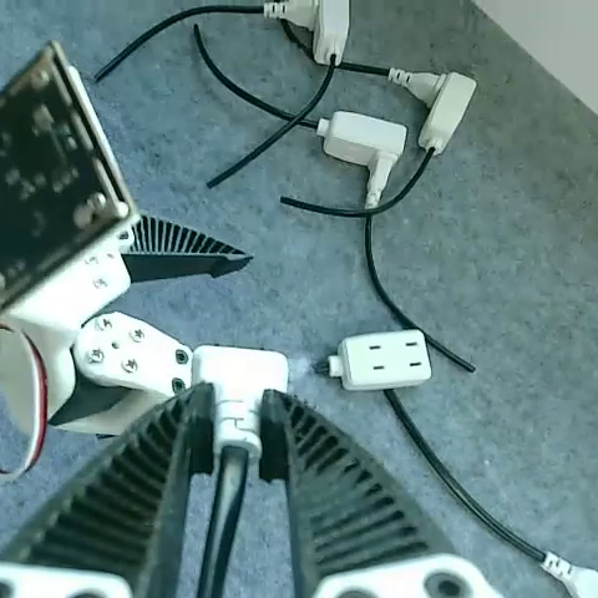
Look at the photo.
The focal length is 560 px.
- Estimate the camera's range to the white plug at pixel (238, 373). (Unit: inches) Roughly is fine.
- 5 inches
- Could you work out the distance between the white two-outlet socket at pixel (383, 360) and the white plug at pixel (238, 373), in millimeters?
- 193 millimeters
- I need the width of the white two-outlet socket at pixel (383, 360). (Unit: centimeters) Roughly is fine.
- 3 centimeters
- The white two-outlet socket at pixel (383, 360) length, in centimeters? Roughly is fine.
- 6 centimeters
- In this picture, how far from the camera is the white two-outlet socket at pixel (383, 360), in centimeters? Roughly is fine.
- 31 centimeters
